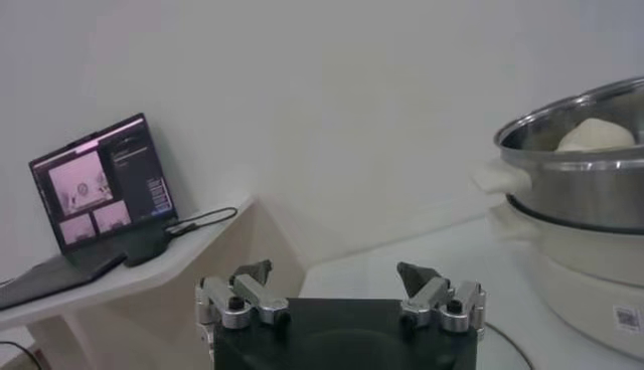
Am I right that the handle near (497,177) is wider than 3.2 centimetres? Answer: yes
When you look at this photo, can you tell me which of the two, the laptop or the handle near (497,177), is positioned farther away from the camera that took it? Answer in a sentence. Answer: Between the laptop and the handle near (497,177), the greater distance from the camera belongs to the laptop.
